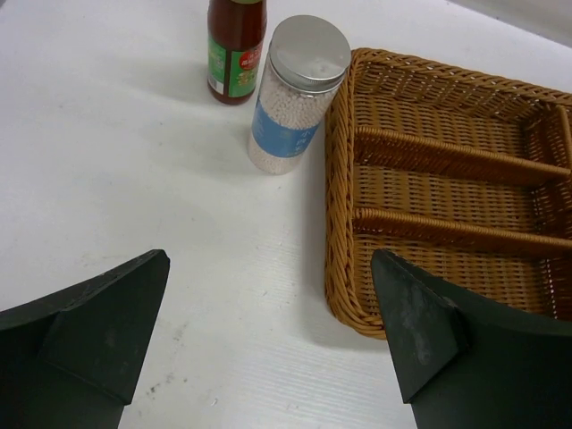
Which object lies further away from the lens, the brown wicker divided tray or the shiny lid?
brown wicker divided tray
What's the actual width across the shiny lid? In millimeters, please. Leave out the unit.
56
